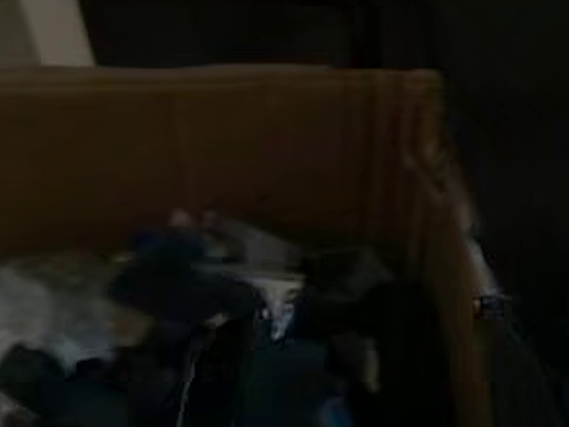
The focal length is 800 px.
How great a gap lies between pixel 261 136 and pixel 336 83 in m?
0.049

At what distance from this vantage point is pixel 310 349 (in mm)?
374

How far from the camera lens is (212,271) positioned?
41.4 centimetres

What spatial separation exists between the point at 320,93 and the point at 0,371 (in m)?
0.194

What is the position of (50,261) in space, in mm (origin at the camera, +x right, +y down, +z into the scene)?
(-131, 27, 450)

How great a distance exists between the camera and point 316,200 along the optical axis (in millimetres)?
446

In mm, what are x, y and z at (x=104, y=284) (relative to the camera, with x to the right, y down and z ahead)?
(-93, 37, 417)

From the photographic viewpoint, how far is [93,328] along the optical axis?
393mm

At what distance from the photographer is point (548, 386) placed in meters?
0.084

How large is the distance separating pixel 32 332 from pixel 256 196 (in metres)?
0.136

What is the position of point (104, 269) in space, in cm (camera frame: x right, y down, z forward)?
(-9.9, 3.1, 44.2)

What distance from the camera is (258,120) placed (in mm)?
404

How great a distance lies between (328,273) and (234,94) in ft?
0.352

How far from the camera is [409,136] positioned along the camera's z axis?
407 mm

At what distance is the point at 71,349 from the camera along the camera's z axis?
14.93 inches

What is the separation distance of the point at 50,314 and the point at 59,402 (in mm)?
70

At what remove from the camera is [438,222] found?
0.380m
